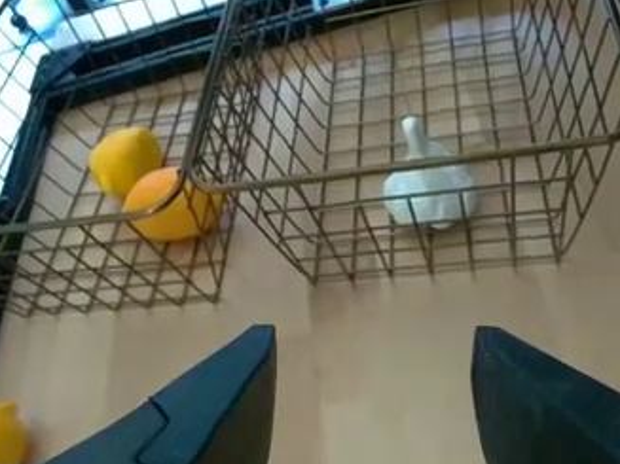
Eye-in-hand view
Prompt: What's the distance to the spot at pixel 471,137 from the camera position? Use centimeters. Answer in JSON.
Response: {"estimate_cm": 44.1}

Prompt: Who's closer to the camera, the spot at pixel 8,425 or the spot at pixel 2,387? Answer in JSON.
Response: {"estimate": "spot at pixel 8,425"}

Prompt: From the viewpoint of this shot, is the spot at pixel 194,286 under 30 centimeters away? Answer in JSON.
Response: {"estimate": false}

